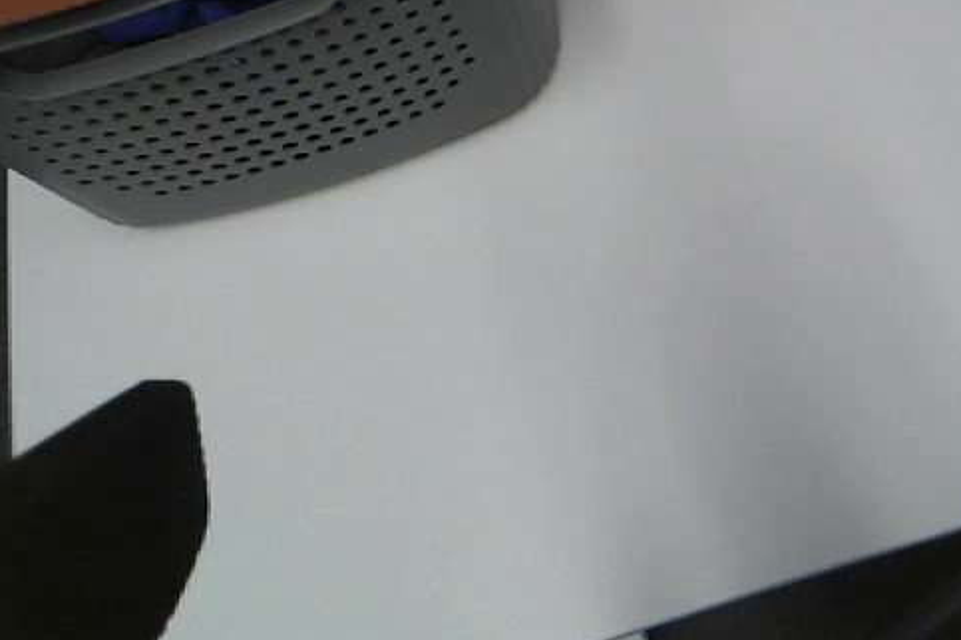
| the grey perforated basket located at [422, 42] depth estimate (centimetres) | 37.8 |
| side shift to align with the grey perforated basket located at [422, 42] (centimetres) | left 6.3 |
